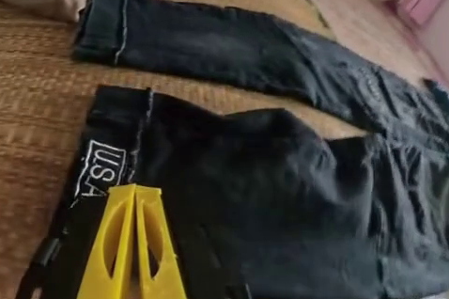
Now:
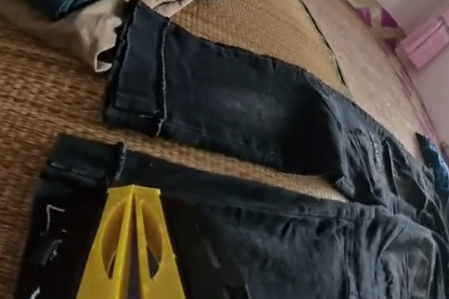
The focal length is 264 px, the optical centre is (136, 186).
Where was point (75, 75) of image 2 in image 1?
[65, 32]
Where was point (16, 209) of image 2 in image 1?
[20, 113]
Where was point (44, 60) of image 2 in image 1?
[41, 25]
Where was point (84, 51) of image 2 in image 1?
[68, 11]
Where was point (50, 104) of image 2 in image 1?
[45, 50]
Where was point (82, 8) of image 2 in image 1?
out of view
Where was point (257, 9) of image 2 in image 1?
out of view
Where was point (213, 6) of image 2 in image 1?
out of view
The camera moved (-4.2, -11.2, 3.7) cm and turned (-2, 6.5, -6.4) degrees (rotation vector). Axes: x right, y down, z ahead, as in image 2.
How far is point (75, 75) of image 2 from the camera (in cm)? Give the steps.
Match in image 1: (65, 32)
Lens distortion: too large to triangulate
Depth by eye ≈ 25.1 cm
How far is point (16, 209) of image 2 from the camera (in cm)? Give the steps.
Match in image 1: (20, 113)
Lens distortion: too large to triangulate
Depth by eye ≈ 18.9 cm
